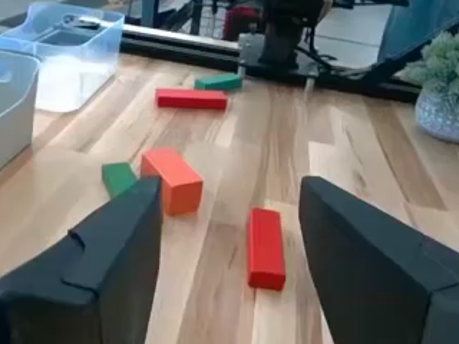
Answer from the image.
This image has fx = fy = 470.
Is the green block @ column 118, row 177 inside a full-height crop that spans from the image's left edge to the gripper?
1: no
2: yes
-> 2: yes
Which way would a fan aimed from the green block @ column 118, row 177 at the red bar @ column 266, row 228 push the air, right or left as seen by the camera?
1: right
2: left
-> 1: right
